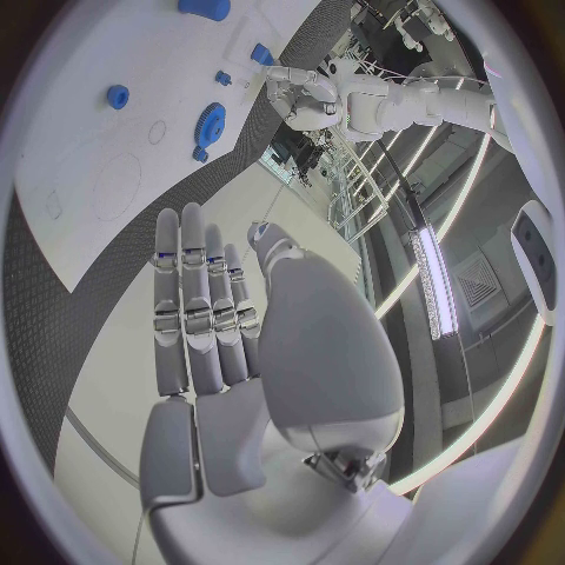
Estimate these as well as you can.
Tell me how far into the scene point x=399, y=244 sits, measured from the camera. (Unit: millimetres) 1943
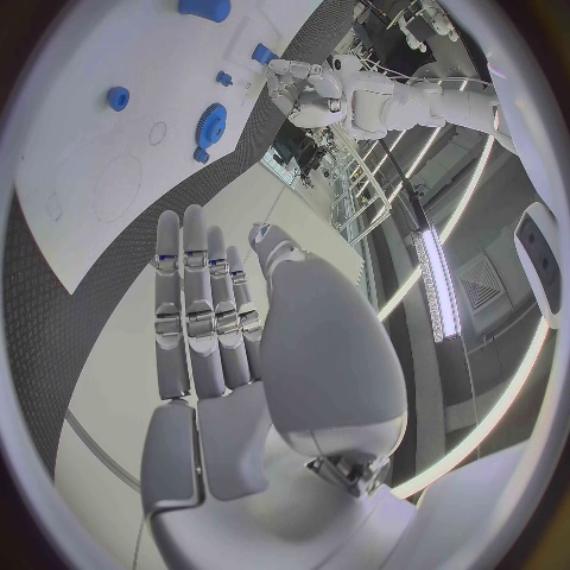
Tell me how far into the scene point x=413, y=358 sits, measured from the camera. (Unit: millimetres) 1392
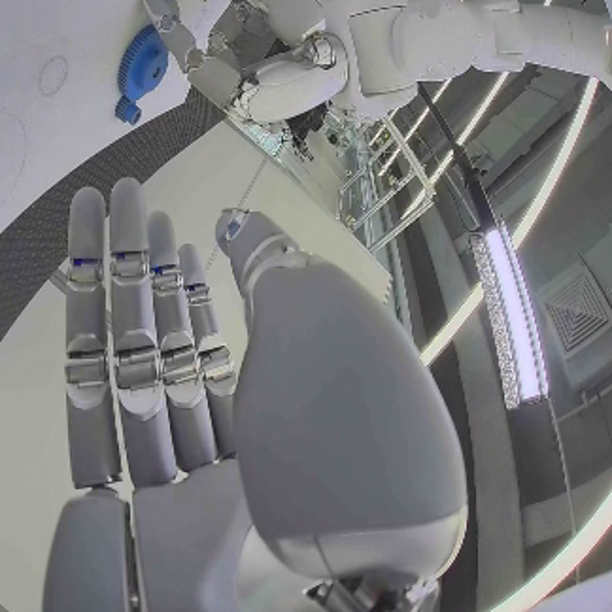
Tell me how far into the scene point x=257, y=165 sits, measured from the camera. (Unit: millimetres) 1051
